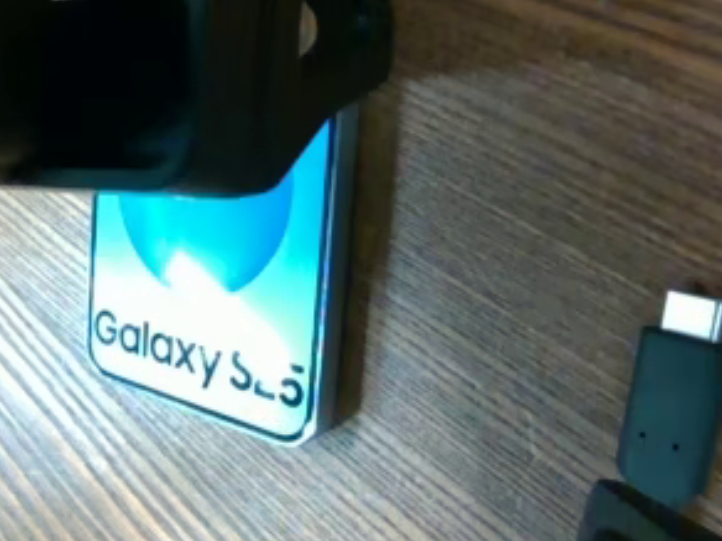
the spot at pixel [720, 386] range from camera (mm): 127
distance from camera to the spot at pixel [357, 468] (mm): 165
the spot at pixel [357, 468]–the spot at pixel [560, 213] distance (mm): 64
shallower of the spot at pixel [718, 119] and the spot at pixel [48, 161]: spot at pixel [48, 161]
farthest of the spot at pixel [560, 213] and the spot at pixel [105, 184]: spot at pixel [560, 213]
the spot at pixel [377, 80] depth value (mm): 139
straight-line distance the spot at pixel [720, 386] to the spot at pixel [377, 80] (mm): 69
